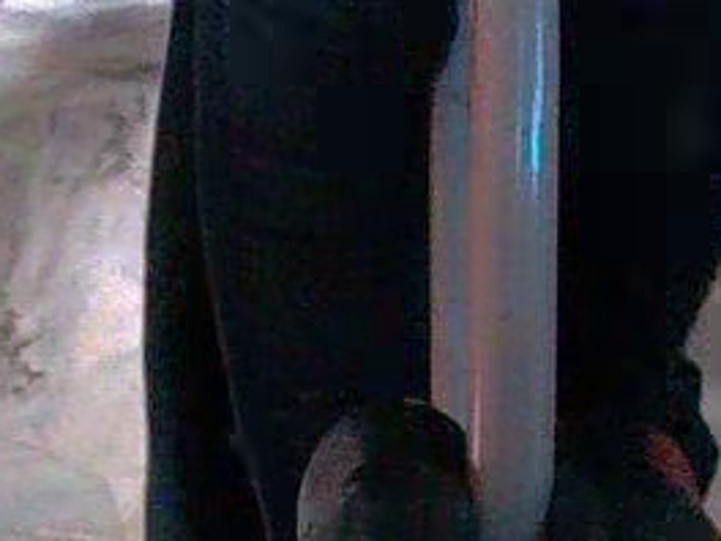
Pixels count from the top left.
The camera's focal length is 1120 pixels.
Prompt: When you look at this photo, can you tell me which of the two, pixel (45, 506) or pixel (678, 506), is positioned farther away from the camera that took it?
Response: Pixel (45, 506).

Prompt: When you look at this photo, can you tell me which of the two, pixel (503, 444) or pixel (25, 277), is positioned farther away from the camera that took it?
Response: Pixel (25, 277).

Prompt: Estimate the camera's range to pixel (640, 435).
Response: 8.2 cm.

